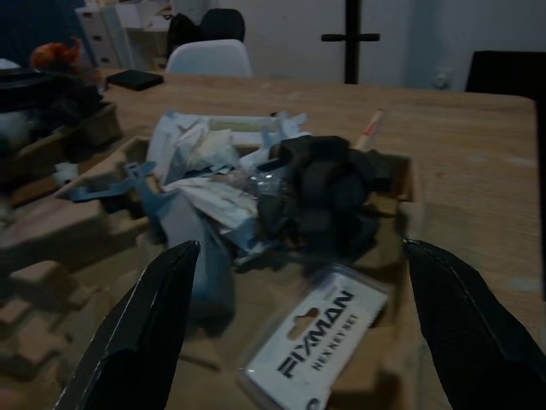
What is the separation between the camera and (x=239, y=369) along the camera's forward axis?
193 millimetres

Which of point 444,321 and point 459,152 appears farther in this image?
point 459,152

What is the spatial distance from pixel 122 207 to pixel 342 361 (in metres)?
0.23

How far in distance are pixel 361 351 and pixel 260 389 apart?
5.7 centimetres

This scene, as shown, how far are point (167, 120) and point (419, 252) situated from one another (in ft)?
1.10

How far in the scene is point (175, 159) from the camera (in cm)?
33.0

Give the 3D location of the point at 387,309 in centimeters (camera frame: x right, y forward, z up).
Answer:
(6.9, 21.0, -6.9)

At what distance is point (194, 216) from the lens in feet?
0.73

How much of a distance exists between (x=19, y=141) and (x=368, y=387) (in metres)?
0.47

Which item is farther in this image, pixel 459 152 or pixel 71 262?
pixel 459 152

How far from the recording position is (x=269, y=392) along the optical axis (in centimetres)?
17.5

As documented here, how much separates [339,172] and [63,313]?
0.22 m

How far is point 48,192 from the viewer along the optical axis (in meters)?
0.41

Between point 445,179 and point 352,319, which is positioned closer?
point 352,319

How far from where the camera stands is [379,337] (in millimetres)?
189

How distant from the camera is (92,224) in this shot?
28.1 centimetres

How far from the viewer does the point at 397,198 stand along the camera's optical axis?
0.31 m

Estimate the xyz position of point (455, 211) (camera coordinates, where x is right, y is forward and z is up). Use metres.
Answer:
(0.162, 0.308, -0.013)

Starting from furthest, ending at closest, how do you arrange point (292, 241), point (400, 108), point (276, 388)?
point (400, 108) > point (292, 241) > point (276, 388)

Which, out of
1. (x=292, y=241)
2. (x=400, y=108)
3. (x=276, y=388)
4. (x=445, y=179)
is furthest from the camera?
(x=400, y=108)

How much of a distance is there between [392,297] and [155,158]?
25.5cm

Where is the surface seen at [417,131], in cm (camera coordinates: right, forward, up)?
(18.1, 44.0, 8.3)

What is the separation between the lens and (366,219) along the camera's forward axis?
0.846 ft
